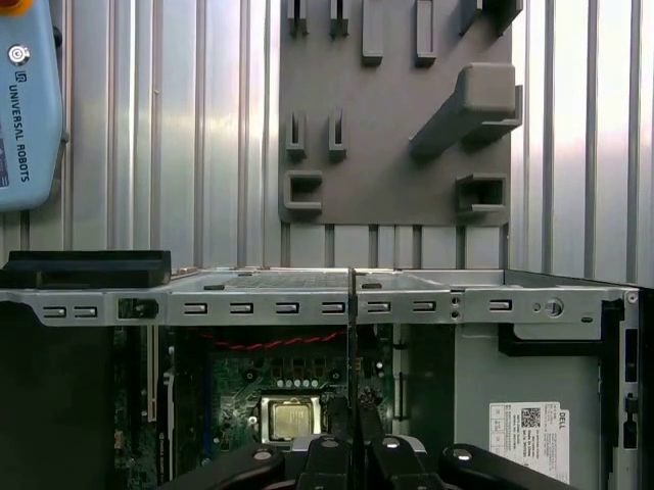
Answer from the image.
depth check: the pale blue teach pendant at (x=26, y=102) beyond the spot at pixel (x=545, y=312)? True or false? true
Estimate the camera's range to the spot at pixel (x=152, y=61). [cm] Roughly 36.1 centimetres.
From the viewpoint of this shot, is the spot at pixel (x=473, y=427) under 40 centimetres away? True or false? true
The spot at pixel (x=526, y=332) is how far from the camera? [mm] Estimated at 199 millimetres.
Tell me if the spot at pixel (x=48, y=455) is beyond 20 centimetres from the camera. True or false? true
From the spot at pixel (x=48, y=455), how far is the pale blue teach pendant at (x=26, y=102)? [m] Approximately 0.272 metres.
